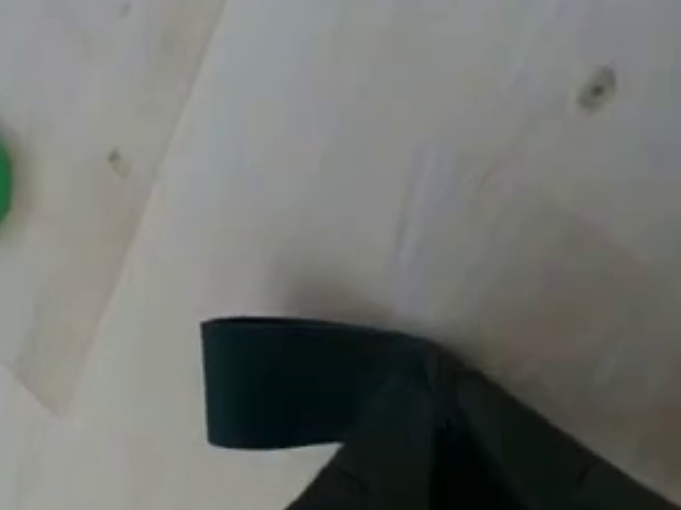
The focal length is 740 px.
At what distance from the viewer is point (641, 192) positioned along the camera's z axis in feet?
0.310

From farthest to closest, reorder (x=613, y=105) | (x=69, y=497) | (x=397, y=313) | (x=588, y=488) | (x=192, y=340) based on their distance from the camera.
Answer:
(x=69, y=497), (x=192, y=340), (x=397, y=313), (x=613, y=105), (x=588, y=488)

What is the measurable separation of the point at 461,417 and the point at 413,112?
0.045 m

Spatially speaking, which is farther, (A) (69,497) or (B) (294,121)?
(A) (69,497)

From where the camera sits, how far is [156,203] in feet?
0.436

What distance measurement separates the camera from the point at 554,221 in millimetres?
100

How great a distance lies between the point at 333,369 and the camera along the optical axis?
117mm

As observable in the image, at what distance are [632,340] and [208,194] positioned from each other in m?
0.072

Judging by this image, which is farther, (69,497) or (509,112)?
(69,497)

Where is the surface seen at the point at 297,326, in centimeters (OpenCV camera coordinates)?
(-0.7, 1.2, 11.9)

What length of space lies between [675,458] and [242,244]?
0.242ft

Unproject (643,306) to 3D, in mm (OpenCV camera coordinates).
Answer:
(40, 7, 97)

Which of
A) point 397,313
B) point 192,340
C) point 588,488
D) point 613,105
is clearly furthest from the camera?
point 192,340

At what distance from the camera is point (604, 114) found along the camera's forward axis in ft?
0.311

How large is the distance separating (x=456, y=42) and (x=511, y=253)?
31mm

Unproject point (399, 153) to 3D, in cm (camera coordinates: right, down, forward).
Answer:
(0.9, -1.5, 10.9)

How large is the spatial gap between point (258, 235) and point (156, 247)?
0.074ft

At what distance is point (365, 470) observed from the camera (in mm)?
72

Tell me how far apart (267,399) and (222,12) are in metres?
0.063

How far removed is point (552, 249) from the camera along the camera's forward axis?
0.101 metres

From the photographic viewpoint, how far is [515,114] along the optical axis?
0.329 ft

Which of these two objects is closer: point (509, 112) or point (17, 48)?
point (509, 112)

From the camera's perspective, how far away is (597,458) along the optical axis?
2.86 inches
